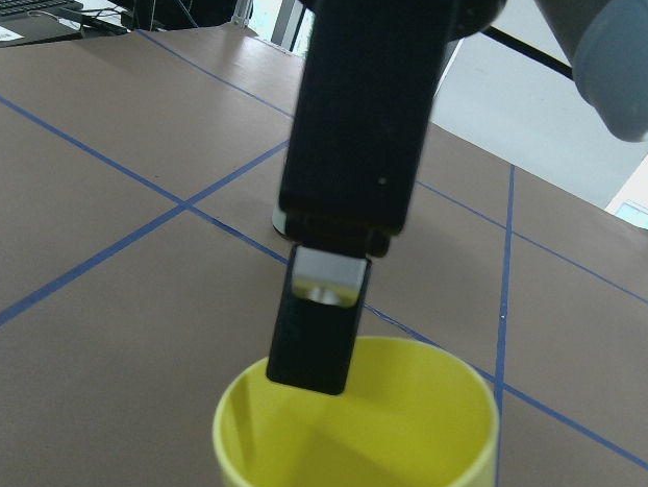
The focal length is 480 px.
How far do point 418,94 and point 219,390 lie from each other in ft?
1.105

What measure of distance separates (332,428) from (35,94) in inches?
25.52

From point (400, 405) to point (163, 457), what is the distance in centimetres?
22.3

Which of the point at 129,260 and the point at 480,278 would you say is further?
the point at 480,278

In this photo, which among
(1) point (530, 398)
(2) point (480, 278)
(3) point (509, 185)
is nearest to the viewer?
(1) point (530, 398)

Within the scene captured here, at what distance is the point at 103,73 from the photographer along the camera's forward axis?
0.750m

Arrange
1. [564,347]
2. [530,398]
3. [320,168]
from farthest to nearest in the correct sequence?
[564,347] → [530,398] → [320,168]

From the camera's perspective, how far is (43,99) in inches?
24.61

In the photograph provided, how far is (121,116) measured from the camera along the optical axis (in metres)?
0.668

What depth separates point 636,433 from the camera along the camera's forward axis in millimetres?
535

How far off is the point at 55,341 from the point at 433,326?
377 millimetres

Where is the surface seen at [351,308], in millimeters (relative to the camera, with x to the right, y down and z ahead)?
(6, 15, 113)

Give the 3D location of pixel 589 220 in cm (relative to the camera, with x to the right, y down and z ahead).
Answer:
(58.2, -5.0, 106.1)

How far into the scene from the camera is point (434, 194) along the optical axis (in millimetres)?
857

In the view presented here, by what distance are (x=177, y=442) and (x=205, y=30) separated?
39.78 inches

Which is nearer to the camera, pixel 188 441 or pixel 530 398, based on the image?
pixel 188 441

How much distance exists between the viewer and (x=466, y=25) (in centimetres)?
15.9

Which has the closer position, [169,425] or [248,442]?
[248,442]

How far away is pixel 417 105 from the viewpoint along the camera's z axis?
9.7 cm

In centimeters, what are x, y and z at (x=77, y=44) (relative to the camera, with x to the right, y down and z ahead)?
(-40.8, -33.0, 79.7)

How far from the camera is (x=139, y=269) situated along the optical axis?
1.484 ft

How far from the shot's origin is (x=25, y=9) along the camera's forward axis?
1.031 meters

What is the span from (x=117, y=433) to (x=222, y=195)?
335 millimetres
